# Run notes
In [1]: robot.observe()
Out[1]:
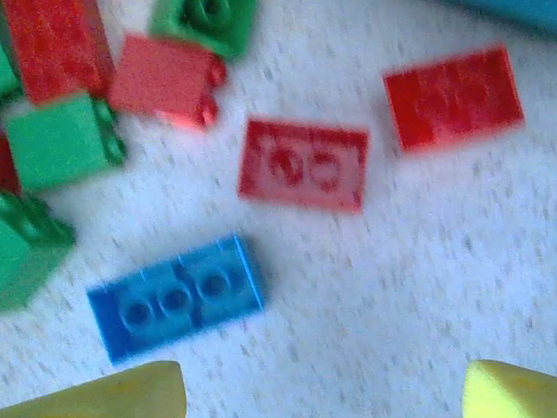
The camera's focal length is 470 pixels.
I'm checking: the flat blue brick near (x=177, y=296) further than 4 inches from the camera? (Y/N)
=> Y
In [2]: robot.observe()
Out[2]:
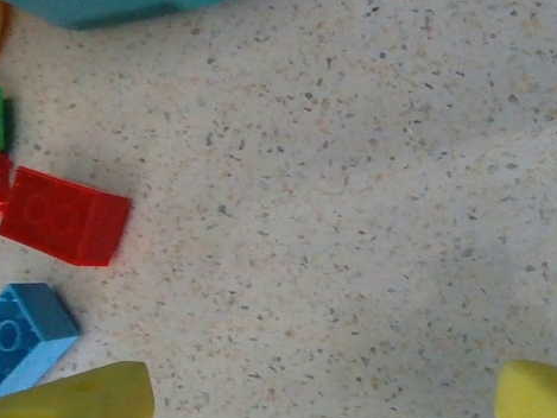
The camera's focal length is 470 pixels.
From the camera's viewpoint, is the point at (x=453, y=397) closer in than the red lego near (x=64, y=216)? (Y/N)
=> Y
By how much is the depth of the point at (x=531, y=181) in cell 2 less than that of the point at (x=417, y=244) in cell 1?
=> 1.5 inches
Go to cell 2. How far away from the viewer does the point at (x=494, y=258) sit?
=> 6.1 inches
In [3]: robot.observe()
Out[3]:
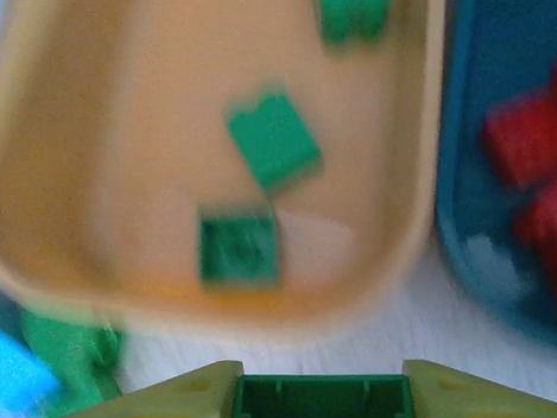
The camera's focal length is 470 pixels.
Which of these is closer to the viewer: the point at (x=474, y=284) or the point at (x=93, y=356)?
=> The point at (x=474, y=284)
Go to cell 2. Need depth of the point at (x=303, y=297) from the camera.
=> 7.1 inches
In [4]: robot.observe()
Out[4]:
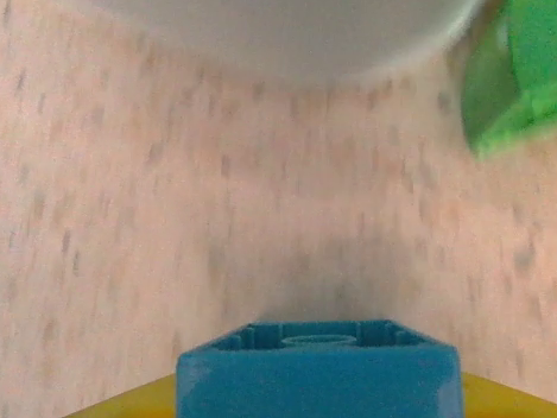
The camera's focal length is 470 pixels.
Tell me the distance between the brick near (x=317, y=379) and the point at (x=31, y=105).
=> 4.1 inches
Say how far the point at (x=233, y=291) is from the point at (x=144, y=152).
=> 1.5 inches
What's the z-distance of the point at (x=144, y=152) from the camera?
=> 4.4 inches
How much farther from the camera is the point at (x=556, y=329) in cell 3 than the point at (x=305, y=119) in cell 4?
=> 3.0 inches
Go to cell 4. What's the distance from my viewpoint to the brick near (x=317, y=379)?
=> 2.0 inches
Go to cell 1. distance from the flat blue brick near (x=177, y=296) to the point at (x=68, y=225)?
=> 2.6 inches
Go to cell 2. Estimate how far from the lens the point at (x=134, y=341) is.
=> 8.1 inches
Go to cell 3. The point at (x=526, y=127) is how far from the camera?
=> 7.3 inches
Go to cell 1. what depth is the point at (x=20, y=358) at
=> 8.3 inches
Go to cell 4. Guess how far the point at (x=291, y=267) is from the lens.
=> 4.1 inches
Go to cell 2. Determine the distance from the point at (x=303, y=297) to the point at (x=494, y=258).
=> 2.8 inches
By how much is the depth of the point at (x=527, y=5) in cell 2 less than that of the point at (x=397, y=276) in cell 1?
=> 1.2 inches
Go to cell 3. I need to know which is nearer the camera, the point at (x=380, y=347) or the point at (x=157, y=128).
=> The point at (x=380, y=347)
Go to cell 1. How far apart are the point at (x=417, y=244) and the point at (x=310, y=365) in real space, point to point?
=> 2.7 inches
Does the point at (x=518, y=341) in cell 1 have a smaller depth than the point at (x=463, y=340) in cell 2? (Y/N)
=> N
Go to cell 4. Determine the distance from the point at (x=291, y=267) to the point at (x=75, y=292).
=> 2.0 inches
